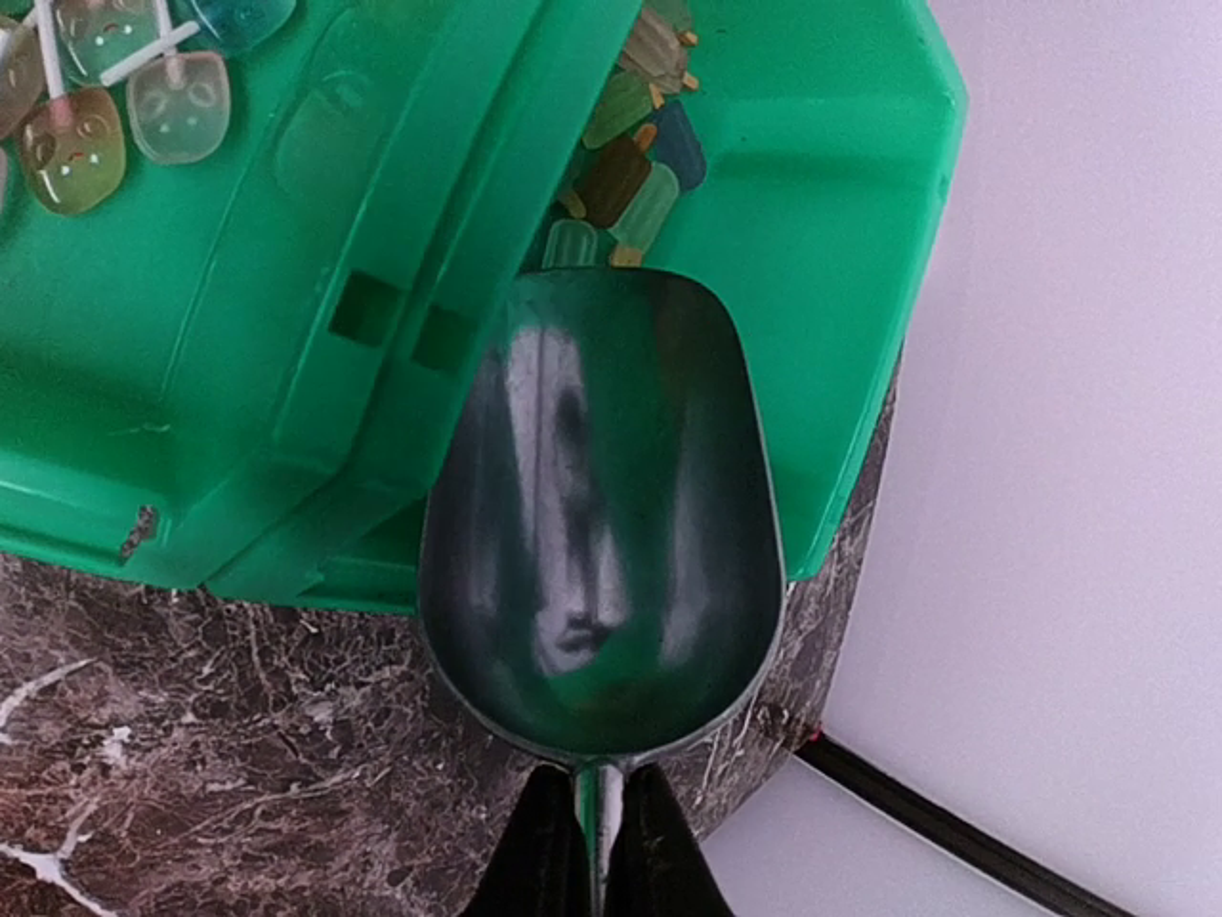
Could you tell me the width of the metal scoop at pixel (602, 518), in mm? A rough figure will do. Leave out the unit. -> 55
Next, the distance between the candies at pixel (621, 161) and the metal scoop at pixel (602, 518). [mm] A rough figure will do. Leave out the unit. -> 112
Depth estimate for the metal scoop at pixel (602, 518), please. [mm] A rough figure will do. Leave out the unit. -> 100
